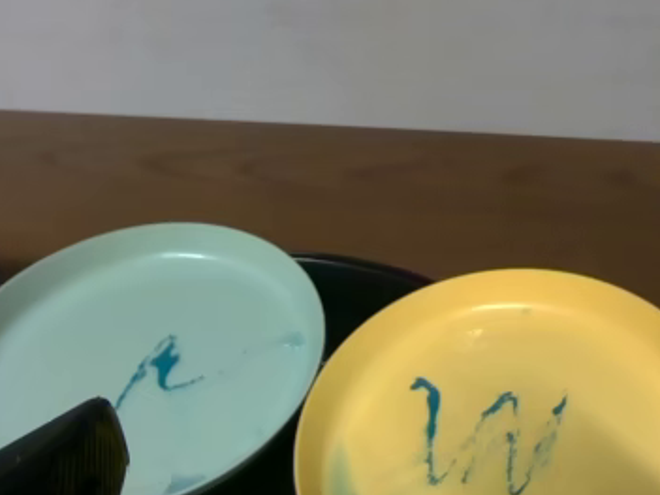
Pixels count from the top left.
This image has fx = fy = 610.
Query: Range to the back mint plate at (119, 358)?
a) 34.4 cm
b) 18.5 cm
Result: a
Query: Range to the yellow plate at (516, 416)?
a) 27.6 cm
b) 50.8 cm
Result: a
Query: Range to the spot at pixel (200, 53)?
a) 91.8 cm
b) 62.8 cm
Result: b
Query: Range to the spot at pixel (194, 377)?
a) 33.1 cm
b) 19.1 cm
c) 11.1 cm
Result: a
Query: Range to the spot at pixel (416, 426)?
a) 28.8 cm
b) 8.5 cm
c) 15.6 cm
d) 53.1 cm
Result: a
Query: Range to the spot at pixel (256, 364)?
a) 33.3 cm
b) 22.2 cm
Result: a
